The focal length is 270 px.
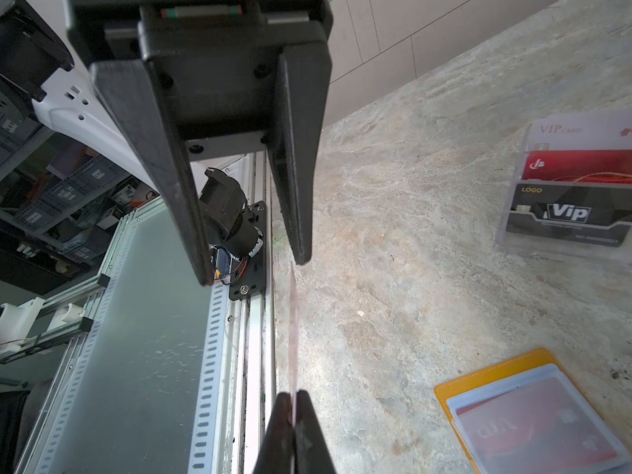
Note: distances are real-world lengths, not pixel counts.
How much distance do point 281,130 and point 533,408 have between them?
29.3 centimetres

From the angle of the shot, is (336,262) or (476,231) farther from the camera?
(336,262)

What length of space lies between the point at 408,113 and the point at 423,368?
41.4 cm

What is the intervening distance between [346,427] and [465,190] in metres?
0.319

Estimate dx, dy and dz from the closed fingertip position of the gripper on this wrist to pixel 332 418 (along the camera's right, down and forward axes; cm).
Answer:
(3.0, 13.7, 20.5)

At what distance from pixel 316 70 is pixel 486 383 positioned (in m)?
0.291

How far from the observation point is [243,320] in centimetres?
41.3

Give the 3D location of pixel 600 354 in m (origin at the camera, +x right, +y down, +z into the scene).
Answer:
(0.242, 0.095, 0.252)

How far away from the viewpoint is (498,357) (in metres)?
0.276

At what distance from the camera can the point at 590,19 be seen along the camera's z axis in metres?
0.467

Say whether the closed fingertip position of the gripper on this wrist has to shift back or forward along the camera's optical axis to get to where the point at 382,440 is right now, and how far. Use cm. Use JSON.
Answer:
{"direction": "forward", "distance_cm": 17.9}

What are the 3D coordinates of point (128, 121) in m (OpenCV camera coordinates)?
(-0.063, -0.036, 0.084)

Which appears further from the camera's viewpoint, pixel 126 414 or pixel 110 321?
pixel 110 321

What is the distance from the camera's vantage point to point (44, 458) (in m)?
0.422

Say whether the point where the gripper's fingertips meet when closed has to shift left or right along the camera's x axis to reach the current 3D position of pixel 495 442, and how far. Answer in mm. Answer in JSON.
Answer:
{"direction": "right", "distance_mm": 163}

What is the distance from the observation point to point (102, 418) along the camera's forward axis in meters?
0.418

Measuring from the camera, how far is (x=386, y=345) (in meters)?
0.318

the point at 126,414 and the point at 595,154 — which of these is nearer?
the point at 595,154

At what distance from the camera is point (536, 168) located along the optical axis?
1.017ft

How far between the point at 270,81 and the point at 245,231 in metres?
0.356

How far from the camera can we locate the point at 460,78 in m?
0.514

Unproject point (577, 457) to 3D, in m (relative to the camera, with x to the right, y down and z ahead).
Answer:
(0.198, 0.157, 0.216)

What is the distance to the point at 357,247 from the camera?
40.8 centimetres

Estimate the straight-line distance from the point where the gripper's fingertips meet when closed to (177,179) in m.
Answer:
0.085

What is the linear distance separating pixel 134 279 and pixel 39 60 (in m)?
0.463

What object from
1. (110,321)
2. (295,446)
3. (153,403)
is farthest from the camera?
(110,321)

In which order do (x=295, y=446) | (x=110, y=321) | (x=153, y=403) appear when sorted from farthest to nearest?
(x=110, y=321) → (x=153, y=403) → (x=295, y=446)
